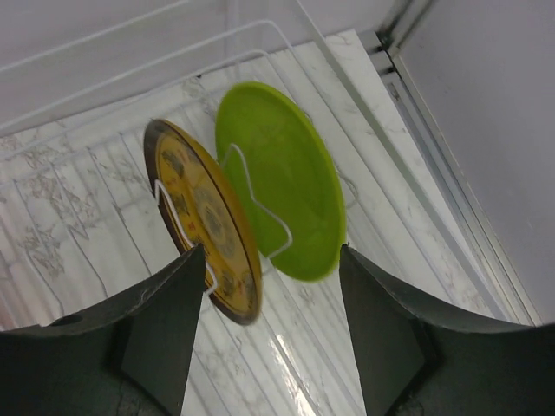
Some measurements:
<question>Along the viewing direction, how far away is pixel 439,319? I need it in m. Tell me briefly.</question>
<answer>From where the picture was taken, pixel 439,319 is about 0.073 m away.</answer>
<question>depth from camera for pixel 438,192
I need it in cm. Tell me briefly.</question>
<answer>The camera is separated from pixel 438,192 by 35.4 cm.</answer>
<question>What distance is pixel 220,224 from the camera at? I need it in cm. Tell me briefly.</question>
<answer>Relative to the camera, pixel 220,224 sits at a depth of 22.9 cm.</answer>
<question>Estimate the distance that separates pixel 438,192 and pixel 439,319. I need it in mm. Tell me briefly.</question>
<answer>The straight-line distance between pixel 438,192 and pixel 439,319 is 314 mm.</answer>
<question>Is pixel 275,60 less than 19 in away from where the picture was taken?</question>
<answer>yes</answer>
